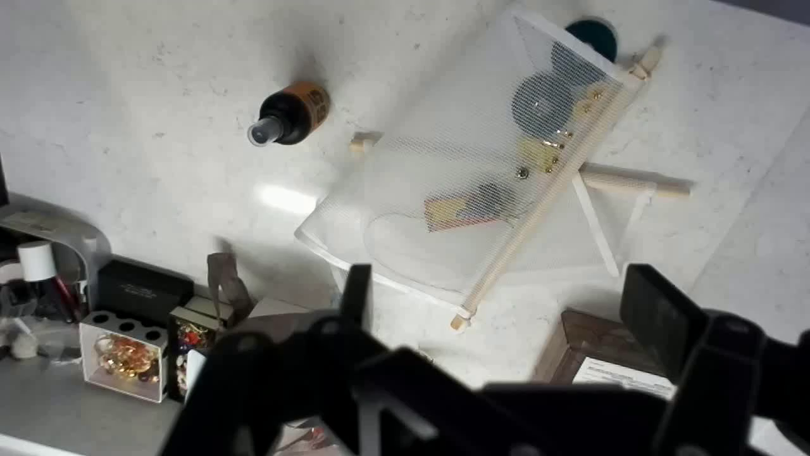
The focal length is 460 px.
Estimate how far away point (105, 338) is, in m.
0.605
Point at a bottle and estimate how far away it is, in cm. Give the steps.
Location: (293, 109)
Endpoints: (276, 93), (300, 141)
Span in pixels = sqrt((300 - 276)^2 + (141 - 93)^2) = 54 px
Actual span ≈ 4.7 cm
Distance from the camera = focal length * actual span / span in pixels = 460 * 4.7 / 54 = 40.0 cm
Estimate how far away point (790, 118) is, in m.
0.437
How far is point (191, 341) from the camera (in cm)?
61.3
